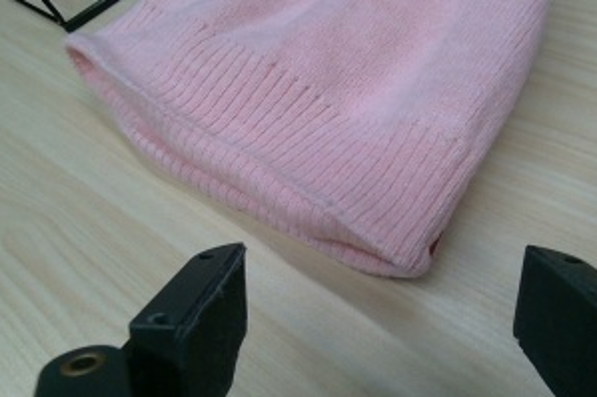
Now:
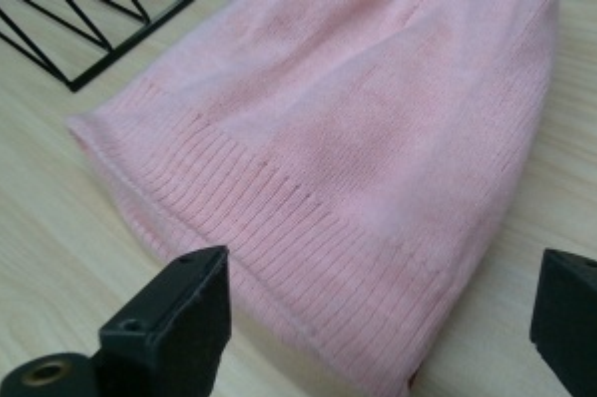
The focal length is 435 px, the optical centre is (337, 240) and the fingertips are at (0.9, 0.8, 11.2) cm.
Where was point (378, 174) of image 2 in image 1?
[386, 77]
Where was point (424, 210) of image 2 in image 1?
[439, 88]
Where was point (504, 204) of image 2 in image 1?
[517, 81]
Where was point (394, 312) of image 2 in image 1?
[412, 181]
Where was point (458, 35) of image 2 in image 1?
out of view
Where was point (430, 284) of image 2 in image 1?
[448, 151]
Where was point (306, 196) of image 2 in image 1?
[316, 97]
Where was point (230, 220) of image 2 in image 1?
[238, 122]
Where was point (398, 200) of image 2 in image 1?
[410, 89]
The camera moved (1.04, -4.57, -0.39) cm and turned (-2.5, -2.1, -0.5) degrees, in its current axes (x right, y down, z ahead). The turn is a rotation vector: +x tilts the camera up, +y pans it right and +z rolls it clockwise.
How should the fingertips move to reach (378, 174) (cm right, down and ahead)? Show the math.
Match in image 1: (386, 77)
Lens distortion: small
Without the rotation = (386, 77) rotated by (2.5, 2.1, 0.5) degrees = (405, 55)
Shift in y = 55 - 174 = -119 px
Pixels from centre = 55 - 240 = -185 px
Depth = (focal length * move down - pixels from centre * move ahead) / shift = (435 * (-4.57) - (-185) * (-0.39)) / (-119) = (-1987.95 - 72.15) / (-119) = -2060.1 / (-119) = 17.3 cm
Right of the camera = (x - centre x) * depth / focal length = (378 - 337) * 17.3 / 435 = 1.6 cm
Down from the camera = (y - centre y) * depth / focal length = (174 - 240) * 17.3 / 435 = -2.6 cm
From the fingertips = (right, down, depth) - fingertips = (1.6, -2.6, 17.3) - (0.9, 0.8, 11.2) = (0.7, -3.4, 6.1) cm
Between the fingers? no
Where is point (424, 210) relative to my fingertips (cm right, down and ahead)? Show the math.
Match in image 1: (439, 88)
Lens distortion: small
Without the rotation = (439, 88) rotated by (2.5, 2.1, 0.5) degrees = (459, 66)
Shift in y = 66 - 210 = -144 px
Pixels from centre = 66 - 240 = -174 px
Depth = (focal length * move down - pixels from centre * move ahead) / shift = (435 * (-4.57) - (-174) * (-0.39)) / (-144) = (-1987.95 - 67.86) / (-144) = -2055.81 / (-144) = 14.3 cm
Right of the camera = (x - centre x) * depth / focal length = (424 - 337) * 14.3 / 435 = 2.9 cm
Down from the camera = (y - centre y) * depth / focal length = (210 - 240) * 14.3 / 435 = -1.0 cm
From the fingertips = (right, down, depth) - fingertips = (2.9, -1.0, 14.3) - (0.9, 0.8, 11.2) = (2.0, -1.8, 3.1) cm
Between the fingers? no
